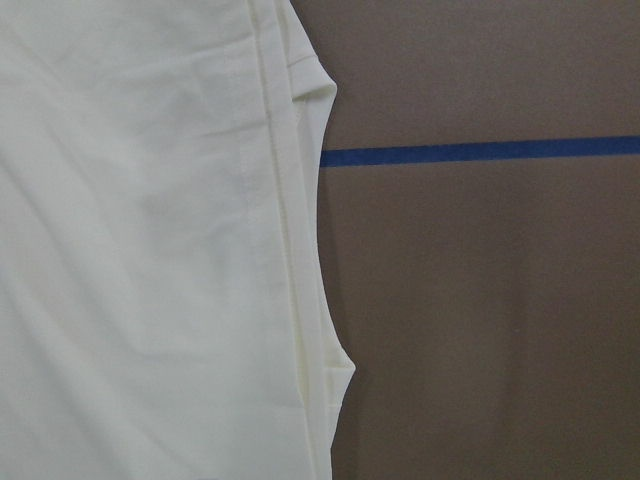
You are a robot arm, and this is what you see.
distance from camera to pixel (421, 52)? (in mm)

That's 269 millimetres.

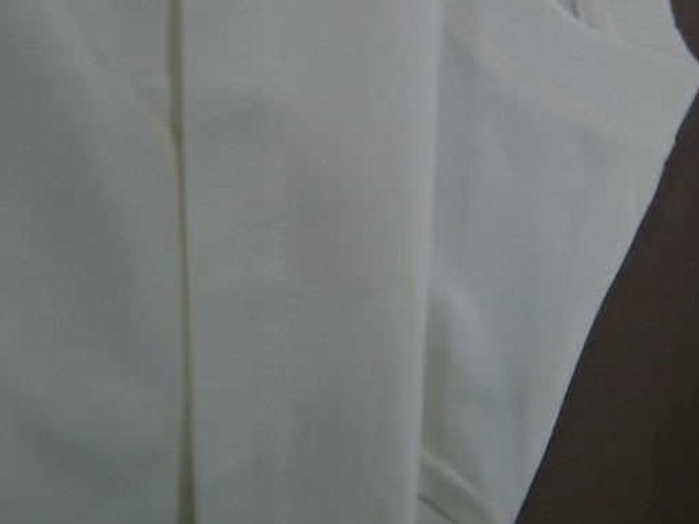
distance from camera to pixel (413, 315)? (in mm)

That's 144 millimetres.

